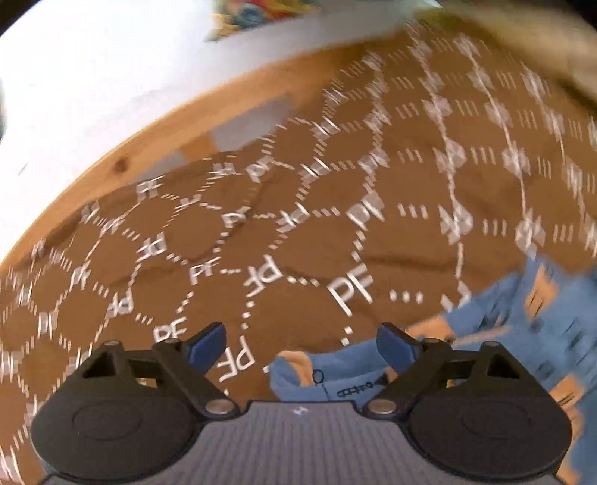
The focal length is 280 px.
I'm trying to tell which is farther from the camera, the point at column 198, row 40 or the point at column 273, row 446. point at column 198, row 40
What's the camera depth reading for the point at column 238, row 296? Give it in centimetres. 22.7
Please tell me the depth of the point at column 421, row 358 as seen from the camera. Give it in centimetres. 8.2
